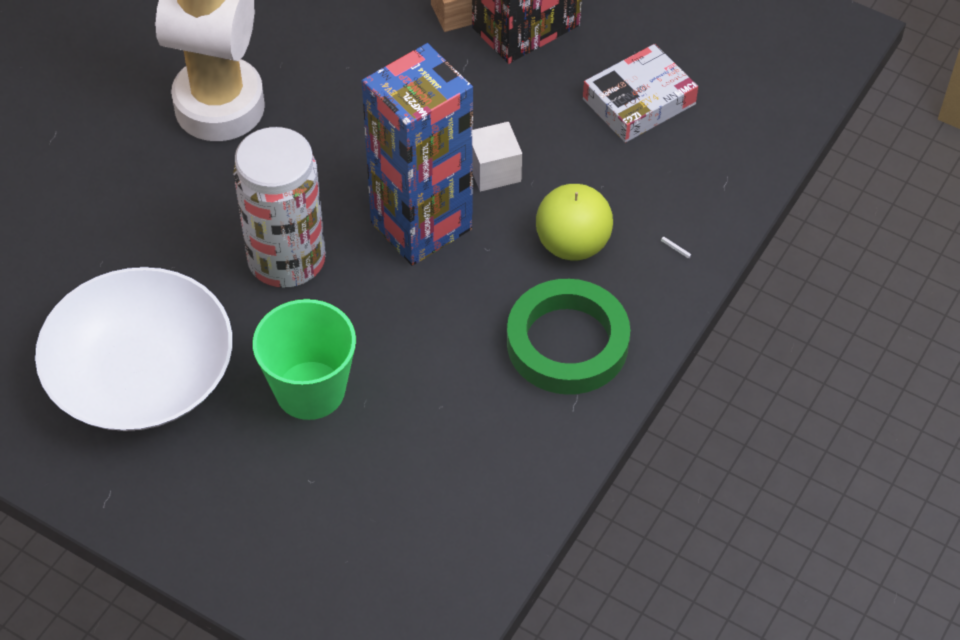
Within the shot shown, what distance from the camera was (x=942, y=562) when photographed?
2.513m

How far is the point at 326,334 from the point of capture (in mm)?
1653

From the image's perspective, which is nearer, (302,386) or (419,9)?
(302,386)

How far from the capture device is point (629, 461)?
102.32 inches

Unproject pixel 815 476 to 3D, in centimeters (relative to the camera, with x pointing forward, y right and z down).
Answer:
(258.7, 46.2, 21.5)

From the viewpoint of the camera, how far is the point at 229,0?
1.722 metres

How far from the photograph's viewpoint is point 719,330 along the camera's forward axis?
107.33 inches

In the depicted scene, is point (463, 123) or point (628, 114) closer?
point (463, 123)

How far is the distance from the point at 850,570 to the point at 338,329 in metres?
1.113

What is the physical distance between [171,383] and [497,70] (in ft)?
1.569

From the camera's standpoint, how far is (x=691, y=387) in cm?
267.0

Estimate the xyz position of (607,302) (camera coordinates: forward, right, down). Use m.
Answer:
(1.698, 0.115, -0.016)

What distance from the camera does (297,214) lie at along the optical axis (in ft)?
5.408

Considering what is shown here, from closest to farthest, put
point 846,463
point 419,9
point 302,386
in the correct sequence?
point 302,386 → point 419,9 → point 846,463

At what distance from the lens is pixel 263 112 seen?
1857 mm

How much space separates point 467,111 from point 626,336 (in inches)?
9.67

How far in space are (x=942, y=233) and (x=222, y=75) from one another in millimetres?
1410
